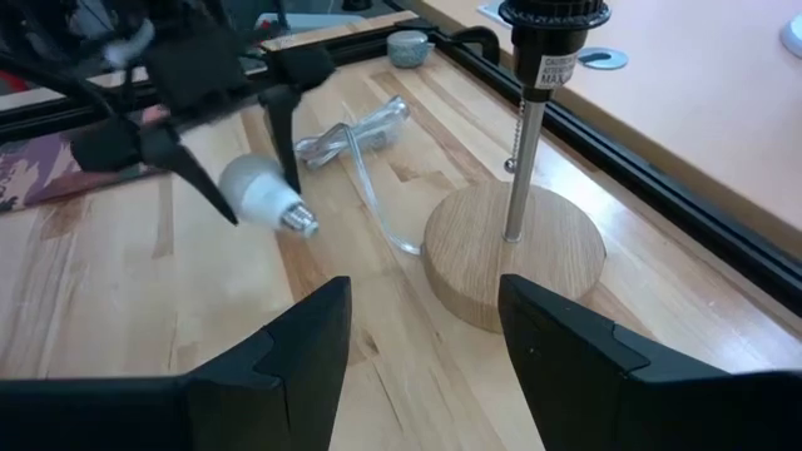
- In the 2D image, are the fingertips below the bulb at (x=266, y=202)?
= yes
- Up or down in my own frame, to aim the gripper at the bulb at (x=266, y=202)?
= down
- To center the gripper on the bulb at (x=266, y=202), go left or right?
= left
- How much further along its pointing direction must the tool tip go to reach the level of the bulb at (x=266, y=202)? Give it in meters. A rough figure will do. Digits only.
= 0.22
